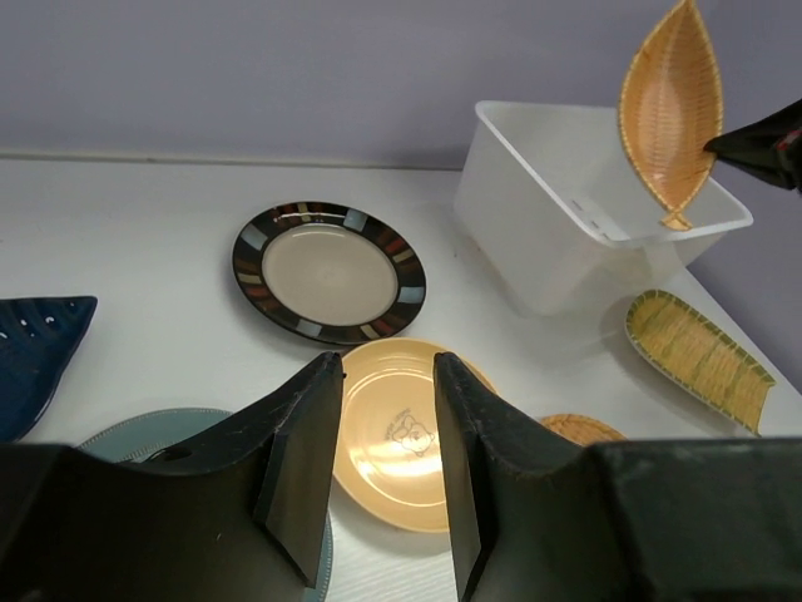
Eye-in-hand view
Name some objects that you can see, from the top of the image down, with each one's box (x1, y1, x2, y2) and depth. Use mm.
1. brown woven dish: [619, 0, 723, 231]; 523 mm
2. white plastic bin: [455, 102, 753, 315]; 528 mm
3. brown rimmed plate: [233, 201, 426, 345]; 568 mm
4. brown woven dish: [627, 290, 776, 434]; 689 mm
5. dark blue dish: [0, 296, 98, 443]; 395 mm
6. yellow plate: [333, 337, 449, 533]; 455 mm
7. teal plate: [79, 409, 333, 602]; 388 mm

